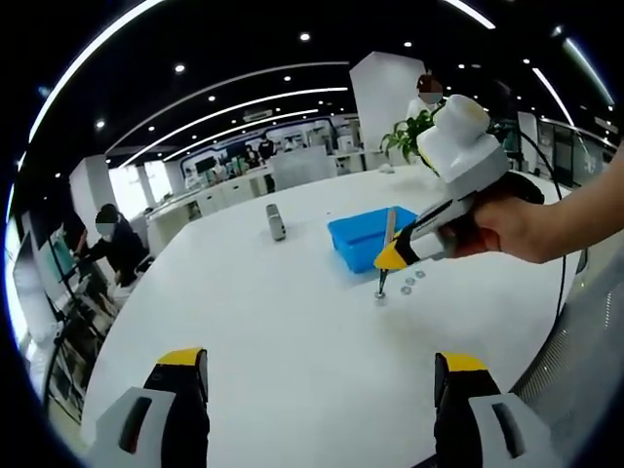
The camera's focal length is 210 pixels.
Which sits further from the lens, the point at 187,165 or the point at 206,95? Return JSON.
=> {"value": "point at 187,165"}
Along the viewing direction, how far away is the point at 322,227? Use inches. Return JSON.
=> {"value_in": 20.7}
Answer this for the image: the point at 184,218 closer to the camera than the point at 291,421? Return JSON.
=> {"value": false}
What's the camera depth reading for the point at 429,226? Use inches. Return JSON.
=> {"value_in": 6.6}
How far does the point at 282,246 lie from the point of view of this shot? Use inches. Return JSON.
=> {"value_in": 18.8}
